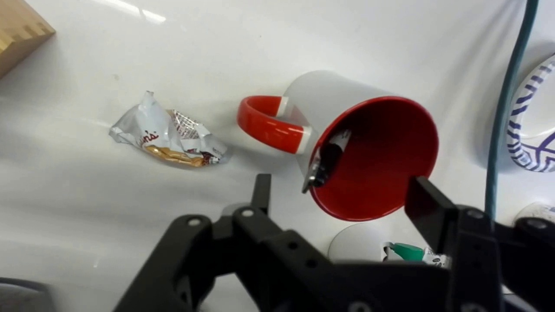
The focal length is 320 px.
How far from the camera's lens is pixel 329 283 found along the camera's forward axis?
0.076 m

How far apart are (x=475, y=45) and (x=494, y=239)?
0.273 m

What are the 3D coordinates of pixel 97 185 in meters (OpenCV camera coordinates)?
(-0.160, 0.025, 0.280)

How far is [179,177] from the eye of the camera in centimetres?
29.5

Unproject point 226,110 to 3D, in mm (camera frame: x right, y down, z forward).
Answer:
(-46, -40, 276)

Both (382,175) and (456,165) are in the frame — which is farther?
(456,165)

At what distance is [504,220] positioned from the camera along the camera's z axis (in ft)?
1.445

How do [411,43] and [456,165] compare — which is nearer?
[411,43]

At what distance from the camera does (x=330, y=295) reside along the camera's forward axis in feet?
0.238

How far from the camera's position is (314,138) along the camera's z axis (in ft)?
0.617

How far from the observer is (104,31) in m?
0.229

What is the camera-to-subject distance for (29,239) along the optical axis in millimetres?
288

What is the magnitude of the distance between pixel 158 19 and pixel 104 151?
11.8 cm

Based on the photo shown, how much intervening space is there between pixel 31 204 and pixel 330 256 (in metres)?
0.304

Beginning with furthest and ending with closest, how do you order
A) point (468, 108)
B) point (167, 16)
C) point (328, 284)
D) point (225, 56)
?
point (468, 108) > point (225, 56) > point (167, 16) > point (328, 284)

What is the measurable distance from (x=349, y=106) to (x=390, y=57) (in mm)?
138

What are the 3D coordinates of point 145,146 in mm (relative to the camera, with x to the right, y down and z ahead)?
(-100, -8, 237)

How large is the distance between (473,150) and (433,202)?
0.923ft

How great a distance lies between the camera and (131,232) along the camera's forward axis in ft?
1.013

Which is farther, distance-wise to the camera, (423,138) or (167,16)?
(167,16)

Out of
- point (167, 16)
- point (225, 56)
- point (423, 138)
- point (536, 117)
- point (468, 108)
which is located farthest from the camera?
point (536, 117)

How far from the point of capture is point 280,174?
319mm

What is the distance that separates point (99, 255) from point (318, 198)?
0.240m
